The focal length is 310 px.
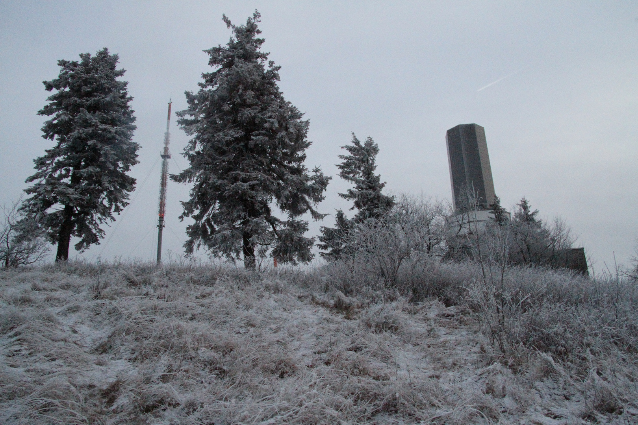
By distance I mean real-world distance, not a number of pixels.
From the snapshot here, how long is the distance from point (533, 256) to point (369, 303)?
77.3ft

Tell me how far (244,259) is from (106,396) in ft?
27.7

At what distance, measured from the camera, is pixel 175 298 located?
5715mm

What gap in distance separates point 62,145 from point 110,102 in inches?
116

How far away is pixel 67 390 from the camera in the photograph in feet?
10.0

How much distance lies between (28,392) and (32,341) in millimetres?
1133

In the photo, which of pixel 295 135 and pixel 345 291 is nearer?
pixel 345 291

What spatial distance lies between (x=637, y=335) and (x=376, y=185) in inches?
625

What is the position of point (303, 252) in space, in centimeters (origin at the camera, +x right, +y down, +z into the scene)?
(-63, 167, 1288)

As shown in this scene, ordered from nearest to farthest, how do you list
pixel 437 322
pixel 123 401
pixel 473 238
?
pixel 123 401, pixel 437 322, pixel 473 238

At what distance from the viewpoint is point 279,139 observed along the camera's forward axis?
42.6ft

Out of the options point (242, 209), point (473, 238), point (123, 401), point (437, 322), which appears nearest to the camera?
point (123, 401)

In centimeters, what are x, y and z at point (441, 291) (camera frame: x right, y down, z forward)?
(306, 196, 777)

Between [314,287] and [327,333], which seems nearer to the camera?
[327,333]

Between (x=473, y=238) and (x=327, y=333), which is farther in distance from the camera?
(x=473, y=238)

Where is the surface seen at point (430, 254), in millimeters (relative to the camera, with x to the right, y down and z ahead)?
(3597, 1356, 10055)

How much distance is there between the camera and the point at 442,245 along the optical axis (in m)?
18.5

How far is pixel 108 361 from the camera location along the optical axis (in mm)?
3791

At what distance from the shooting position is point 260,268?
8.55 m

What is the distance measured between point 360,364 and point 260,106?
11739mm

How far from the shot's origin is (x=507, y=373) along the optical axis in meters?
3.72

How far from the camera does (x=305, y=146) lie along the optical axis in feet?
45.7

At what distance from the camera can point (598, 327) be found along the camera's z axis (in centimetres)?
464
